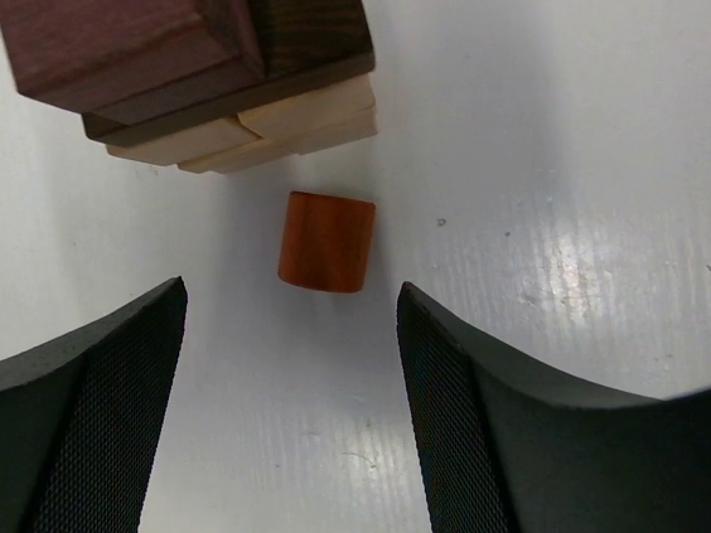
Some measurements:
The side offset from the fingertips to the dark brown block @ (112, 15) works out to 20 mm left.
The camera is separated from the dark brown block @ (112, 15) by 66 mm.
